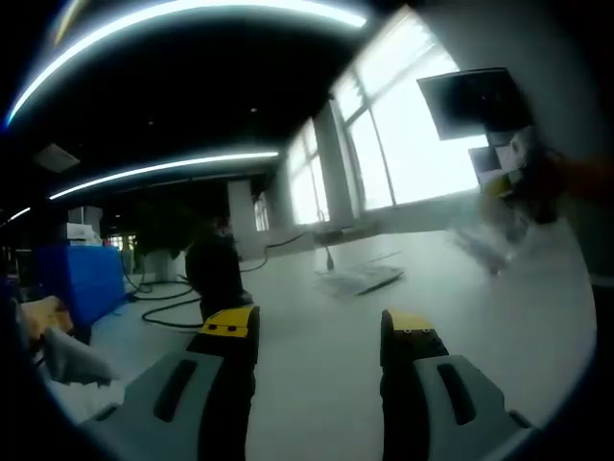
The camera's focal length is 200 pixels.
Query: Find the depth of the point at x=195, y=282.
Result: It's roughly 0.244 m from the lens.
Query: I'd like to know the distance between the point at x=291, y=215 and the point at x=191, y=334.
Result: roughly 4.319 m
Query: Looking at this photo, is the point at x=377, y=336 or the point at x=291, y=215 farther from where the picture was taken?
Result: Looks like the point at x=291, y=215.
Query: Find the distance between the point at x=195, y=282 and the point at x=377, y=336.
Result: 0.260 m
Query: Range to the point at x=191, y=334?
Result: About 0.280 m from the camera.
